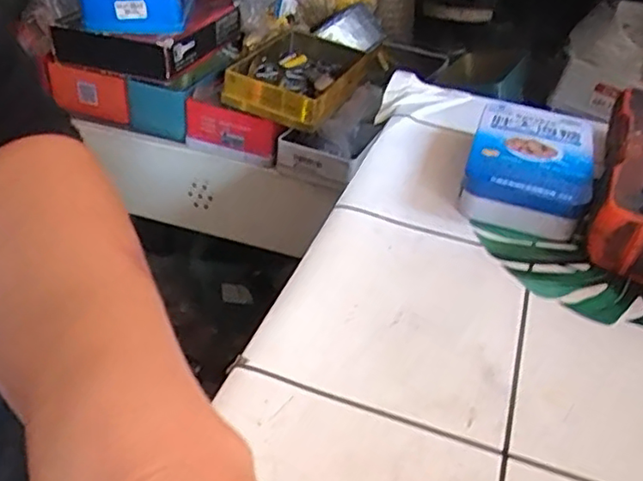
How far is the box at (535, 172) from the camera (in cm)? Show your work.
Edge pixels: (465, 164), (593, 194)
Physical span ≈ 7.4 cm
Span in pixels = √((593 − 465)² + (194 − 164)²) = 131 px
Focal length ≈ 630 px
Distance = focal length × physical span / span in pixels = 630 × 7.4 / 131 = 35.6 cm
